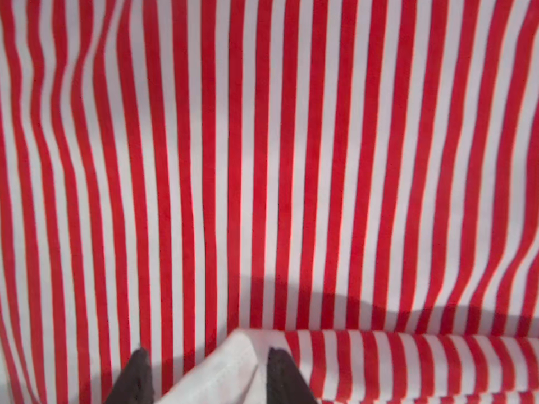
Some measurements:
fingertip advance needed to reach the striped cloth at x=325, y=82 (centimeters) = 6.8
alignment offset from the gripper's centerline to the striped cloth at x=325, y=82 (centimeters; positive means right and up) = (+3.8, +5.0)
